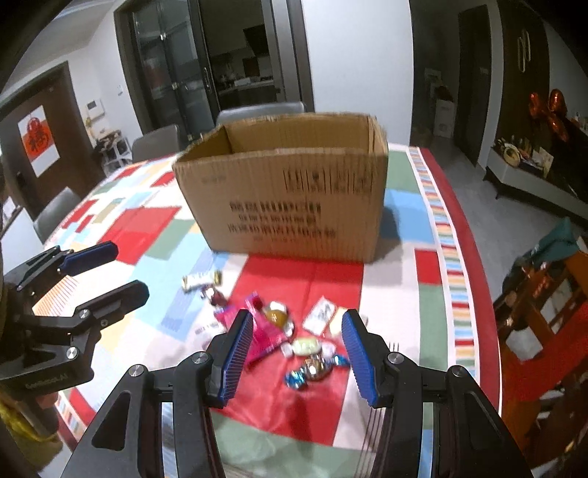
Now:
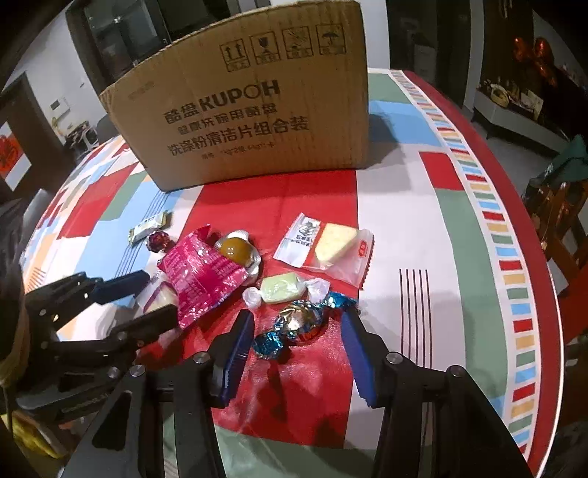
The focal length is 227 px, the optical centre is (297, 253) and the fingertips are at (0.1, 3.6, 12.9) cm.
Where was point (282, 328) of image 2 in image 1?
[304, 370]
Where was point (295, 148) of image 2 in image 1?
[324, 247]
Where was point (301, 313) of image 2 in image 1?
[317, 363]
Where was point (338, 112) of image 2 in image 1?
[358, 230]
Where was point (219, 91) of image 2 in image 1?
[277, 201]
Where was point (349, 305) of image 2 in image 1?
[346, 363]
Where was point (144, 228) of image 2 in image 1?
[200, 282]
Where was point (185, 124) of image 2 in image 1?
[245, 214]
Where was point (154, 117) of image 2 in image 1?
[221, 201]
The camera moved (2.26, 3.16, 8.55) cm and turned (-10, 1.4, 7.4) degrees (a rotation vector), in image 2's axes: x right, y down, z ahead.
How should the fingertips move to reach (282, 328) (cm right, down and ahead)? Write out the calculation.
In image 1: (304, 370)
Lens distortion: too large to triangulate
Estimated depth ~ 11.8 cm
Right of the camera ~ -0.8 cm
Down from the camera ~ 4.1 cm
Offset = (right, down, depth) - fingertips = (-0.8, 4.1, 11.8) - (0.1, 3.6, 12.9) = (-0.9, 0.5, -1.1) cm
Between the fingers? yes
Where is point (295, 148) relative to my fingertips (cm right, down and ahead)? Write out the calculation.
In image 1: (324, 247)
Lens distortion: too large to triangulate
Estimated depth ~ 17.7 cm
Right of the camera ~ -0.2 cm
Down from the camera ~ -8.8 cm
Offset = (right, down, depth) - fingertips = (-0.2, -8.8, 17.7) - (0.1, 3.6, 12.9) = (-0.3, -12.4, 4.8) cm
Between the fingers? no
